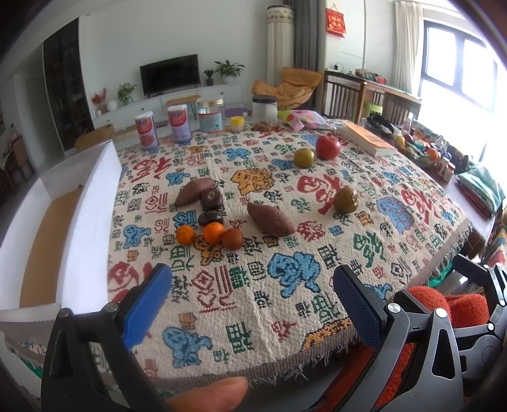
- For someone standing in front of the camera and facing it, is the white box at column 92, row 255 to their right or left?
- Right
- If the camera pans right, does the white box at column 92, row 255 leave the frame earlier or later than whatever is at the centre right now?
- Earlier
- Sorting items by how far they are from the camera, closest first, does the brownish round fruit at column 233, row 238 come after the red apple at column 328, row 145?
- No
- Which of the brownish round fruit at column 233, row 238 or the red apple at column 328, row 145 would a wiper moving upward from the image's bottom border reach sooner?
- The brownish round fruit
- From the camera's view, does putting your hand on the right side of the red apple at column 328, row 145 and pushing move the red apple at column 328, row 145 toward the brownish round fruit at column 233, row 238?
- Yes
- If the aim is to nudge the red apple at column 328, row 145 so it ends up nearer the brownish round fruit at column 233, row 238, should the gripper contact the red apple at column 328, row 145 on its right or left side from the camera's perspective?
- Right
